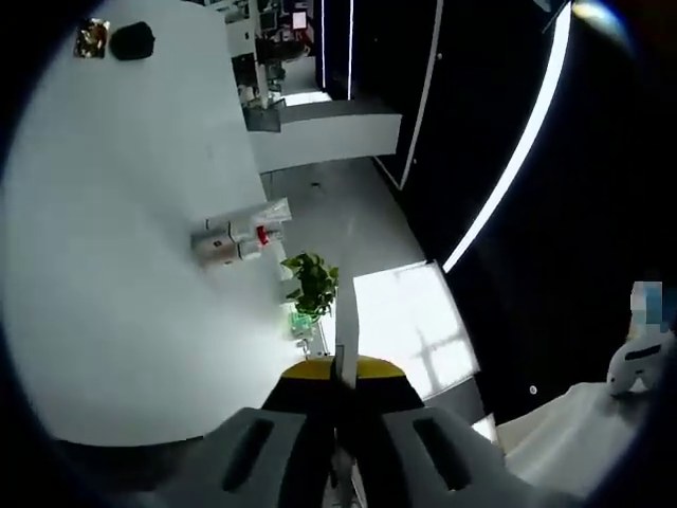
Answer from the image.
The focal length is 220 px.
camera range to the spot at <459, 341> - 97 inches
3D distance between the spot at <332, 174> and the spot at <459, 341> - 130 inches
depth of the spot at <332, 174> - 147 inches
distance from camera to the spot at <185, 253> - 12 inches
the spot at <250, 254> depth - 15 inches
